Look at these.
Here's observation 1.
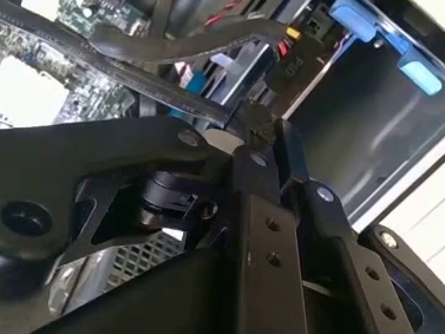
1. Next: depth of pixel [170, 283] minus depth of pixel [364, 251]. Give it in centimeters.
-2.0 cm
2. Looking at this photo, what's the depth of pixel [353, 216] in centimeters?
19.0 cm
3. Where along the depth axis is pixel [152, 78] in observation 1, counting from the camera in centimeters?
14.9 cm
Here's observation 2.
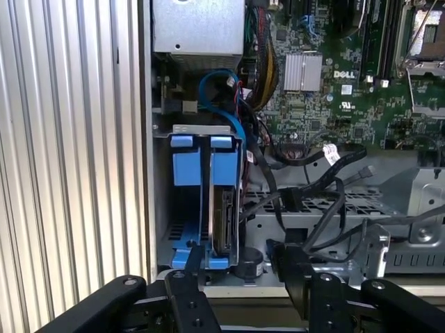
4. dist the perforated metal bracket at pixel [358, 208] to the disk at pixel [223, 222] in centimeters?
17.8 cm
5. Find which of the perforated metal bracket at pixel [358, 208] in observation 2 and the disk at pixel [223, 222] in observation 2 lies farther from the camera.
The perforated metal bracket
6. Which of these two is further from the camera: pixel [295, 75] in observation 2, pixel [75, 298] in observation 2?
Pixel [75, 298] in observation 2
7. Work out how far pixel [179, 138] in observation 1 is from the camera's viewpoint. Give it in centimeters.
11.0 cm
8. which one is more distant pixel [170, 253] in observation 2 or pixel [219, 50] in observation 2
Pixel [170, 253] in observation 2
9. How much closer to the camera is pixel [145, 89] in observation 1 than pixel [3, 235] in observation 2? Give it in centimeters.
24.5 cm
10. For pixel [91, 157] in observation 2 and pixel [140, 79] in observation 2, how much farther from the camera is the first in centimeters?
18.0 cm
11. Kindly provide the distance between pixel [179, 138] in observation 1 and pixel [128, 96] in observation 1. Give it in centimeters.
21.7 cm
